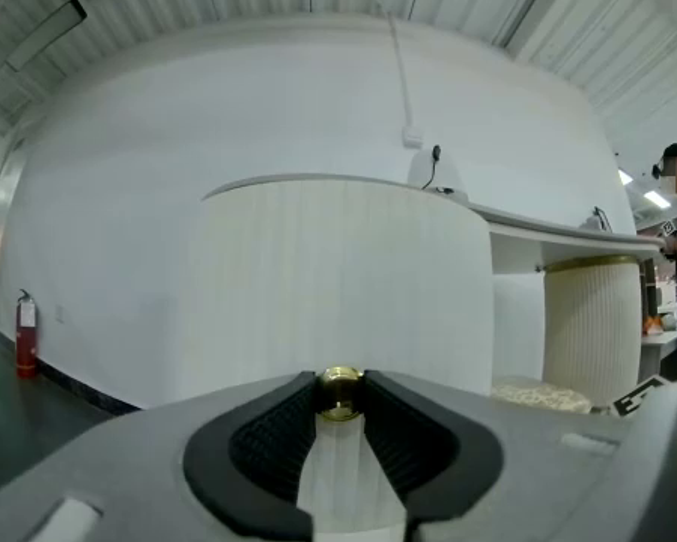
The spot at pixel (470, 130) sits thirty-seven inches from the camera.
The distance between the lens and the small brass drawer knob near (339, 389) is four inches.
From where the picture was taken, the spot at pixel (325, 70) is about thirty-eight inches away.
